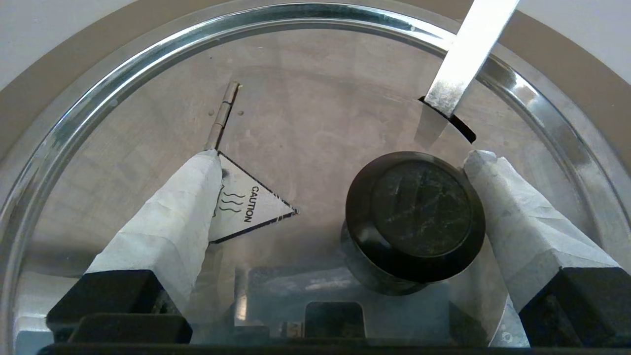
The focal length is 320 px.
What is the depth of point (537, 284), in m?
0.07
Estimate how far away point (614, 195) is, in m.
0.13
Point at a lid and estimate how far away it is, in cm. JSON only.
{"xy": [316, 108], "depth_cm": 15.0}
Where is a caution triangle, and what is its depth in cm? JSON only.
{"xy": [251, 209], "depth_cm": 12.6}
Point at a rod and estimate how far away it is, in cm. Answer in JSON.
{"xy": [463, 59], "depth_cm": 13.4}
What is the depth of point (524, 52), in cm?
16.2
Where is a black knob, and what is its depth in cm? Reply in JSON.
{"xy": [417, 219], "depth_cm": 9.6}
